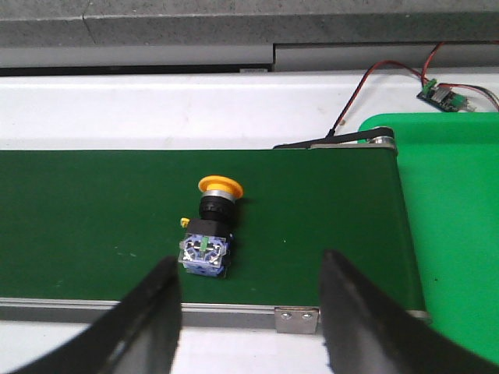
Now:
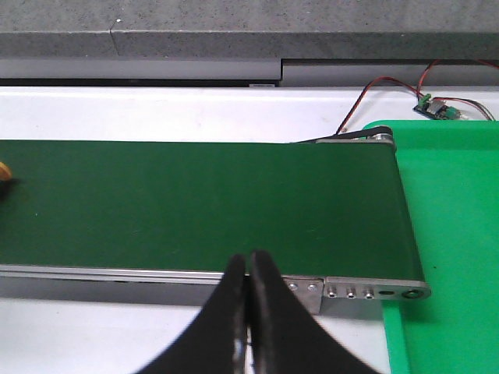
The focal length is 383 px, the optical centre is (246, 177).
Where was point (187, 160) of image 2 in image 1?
[171, 170]
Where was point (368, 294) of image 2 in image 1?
hidden
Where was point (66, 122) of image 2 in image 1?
[43, 118]
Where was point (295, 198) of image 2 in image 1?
[288, 214]
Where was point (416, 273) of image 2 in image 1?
[417, 301]
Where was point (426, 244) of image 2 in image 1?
[427, 254]
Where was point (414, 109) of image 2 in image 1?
[418, 96]
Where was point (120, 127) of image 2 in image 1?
[101, 123]
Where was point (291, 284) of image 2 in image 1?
[285, 314]
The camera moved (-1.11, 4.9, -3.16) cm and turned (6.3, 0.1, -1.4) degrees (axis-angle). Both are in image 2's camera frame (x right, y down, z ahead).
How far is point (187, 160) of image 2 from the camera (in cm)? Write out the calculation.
In image 1: (171, 170)
Lens distortion: small
Corrected for the turn = (171, 170) rotated by (-6.3, -0.1, 1.4) degrees = (170, 210)
Shift in y = 210 - 160 = 50 px
Pixels from centre = 210 - 177 = 33 px
Depth = (focal length * move down - pixels from centre * move ahead) / shift = (383 * 4.9 - 33 * (-3.16)) / 50 = (1876.7 - (-104.28)) / 50 = 1980.98 / 50 = 39.6 cm
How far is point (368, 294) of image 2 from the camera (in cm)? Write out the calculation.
In image 1: hidden, so can't triangulate
Estimated depth ≈ 30.1 cm
